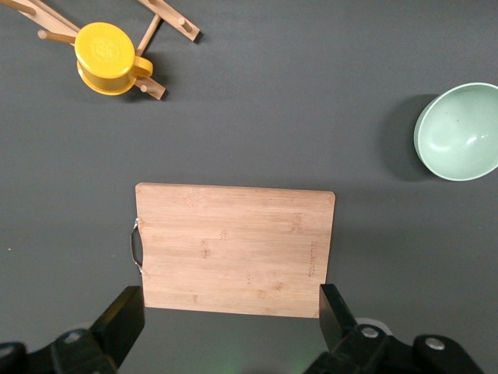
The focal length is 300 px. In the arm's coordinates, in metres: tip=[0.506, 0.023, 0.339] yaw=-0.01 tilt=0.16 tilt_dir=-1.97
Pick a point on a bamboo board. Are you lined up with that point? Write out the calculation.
Bamboo board: pixel (229, 249)
Spot straight below the gripper: (258, 178)
Error right in the picture ≈ -0.052 m
Error up in the picture ≈ -0.125 m
Picture right, in the arm's axes = (cos(yaw), sin(yaw)) = (cos(-0.01), sin(-0.01)) = (1.000, -0.010)
Picture up, in the arm's axes = (-sin(yaw), cos(yaw)) = (0.010, 1.000)
Move = error right * picture right + error up * picture up = -0.052 * (1.000, -0.010) + (-0.125) * (0.010, 1.000) = (-0.053, -0.124) m
New position = tip + move = (0.506, 0.023) + (-0.053, -0.124) = (0.453, -0.101) m
Distance to move = sqrt((-0.053)^2 + (-0.124)^2) = 0.135 m
Lined up (within 0.02 m)? 0.135 >= 0.02, so no
